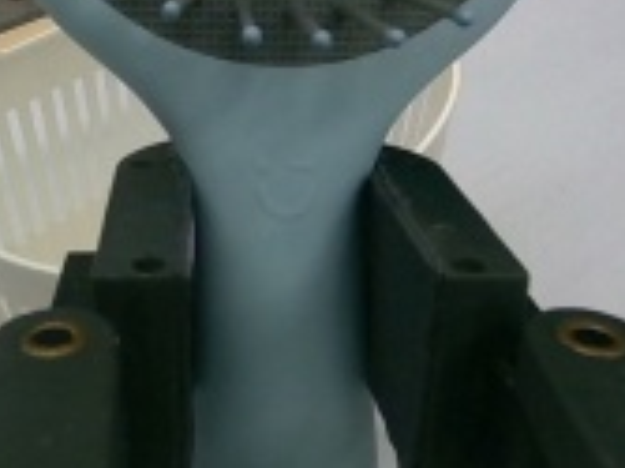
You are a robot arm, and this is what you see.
Range to the spot at (x=319, y=394)?
approximately 3.8 inches
As seen in the photo, which lies farther from the camera: the spot at (x=480, y=200) or the spot at (x=443, y=436)?
the spot at (x=480, y=200)
Between the spot at (x=319, y=394) and the spot at (x=443, y=436), what's the distance?
approximately 0.7 inches
nearer the camera? the spot at (x=136, y=125) or the spot at (x=181, y=380)
the spot at (x=181, y=380)
Please estimate how far the spot at (x=364, y=323) lies from the spot at (x=428, y=278).
approximately 0.8 inches
